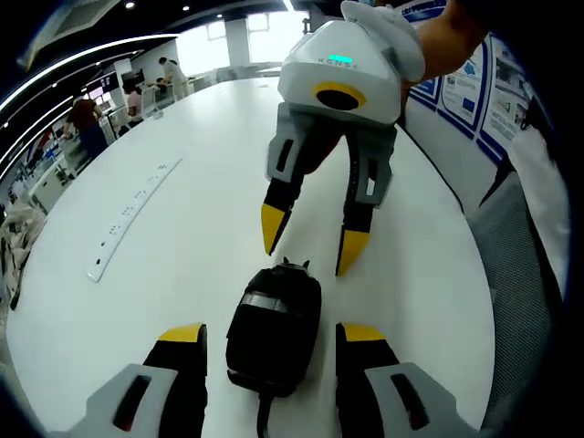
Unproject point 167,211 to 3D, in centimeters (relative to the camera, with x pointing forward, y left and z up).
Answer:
(25.3, 16.8, 2.9)

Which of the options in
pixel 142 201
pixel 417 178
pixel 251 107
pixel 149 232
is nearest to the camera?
pixel 149 232

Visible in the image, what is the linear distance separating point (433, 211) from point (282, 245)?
25.5 cm

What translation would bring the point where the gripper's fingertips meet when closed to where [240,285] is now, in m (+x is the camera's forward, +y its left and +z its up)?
(0.067, 0.043, 0.005)

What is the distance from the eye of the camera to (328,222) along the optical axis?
230 millimetres

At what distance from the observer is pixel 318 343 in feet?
0.479

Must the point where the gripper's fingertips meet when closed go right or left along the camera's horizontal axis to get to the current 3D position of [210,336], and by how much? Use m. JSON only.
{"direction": "left", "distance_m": 0.067}

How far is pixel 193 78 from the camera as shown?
3.022 metres

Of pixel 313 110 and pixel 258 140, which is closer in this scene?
pixel 313 110

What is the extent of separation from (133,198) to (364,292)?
390 mm

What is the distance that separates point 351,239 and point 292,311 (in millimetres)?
86

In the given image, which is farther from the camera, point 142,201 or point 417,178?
point 417,178

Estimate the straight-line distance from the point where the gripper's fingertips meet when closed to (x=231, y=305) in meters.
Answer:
0.075

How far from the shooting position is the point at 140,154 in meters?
0.407

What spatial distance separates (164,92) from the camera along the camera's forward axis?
2200 millimetres

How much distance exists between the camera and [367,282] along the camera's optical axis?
0.180 m

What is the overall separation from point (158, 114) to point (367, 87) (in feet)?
3.294

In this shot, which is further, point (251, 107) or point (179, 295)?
point (251, 107)

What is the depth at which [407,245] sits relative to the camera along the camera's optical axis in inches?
8.06

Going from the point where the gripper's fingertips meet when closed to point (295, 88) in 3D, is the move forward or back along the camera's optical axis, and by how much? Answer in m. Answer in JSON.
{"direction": "back", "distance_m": 0.030}

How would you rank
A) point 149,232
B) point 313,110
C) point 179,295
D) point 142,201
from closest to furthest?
point 313,110 → point 179,295 → point 149,232 → point 142,201

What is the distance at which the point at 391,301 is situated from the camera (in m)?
0.164

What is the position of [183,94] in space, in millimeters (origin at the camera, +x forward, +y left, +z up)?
(2650, 1823, 2572)

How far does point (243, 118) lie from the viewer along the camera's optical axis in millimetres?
494

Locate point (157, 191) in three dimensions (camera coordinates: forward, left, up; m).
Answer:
(0.287, 0.216, 0.070)

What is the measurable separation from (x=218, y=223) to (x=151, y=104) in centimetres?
306.4

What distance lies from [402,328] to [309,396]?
108 mm
